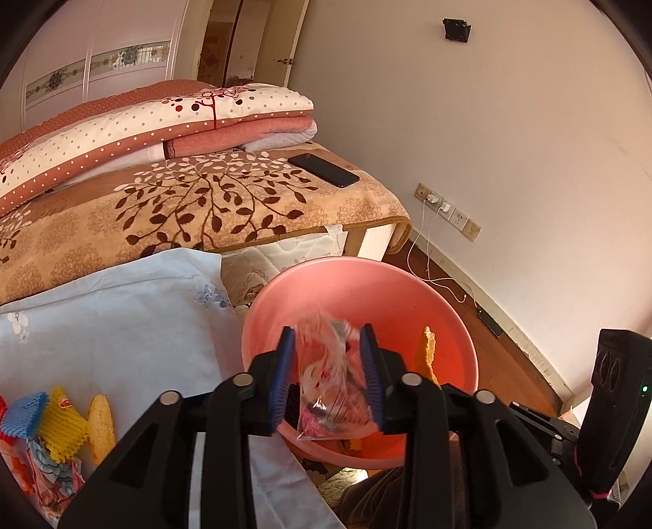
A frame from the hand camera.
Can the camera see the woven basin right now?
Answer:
No.
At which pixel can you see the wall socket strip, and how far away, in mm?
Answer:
[446, 211], 1157 millimetres
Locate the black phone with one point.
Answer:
[324, 169]
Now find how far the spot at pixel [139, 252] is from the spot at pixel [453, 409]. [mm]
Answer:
367 millimetres.
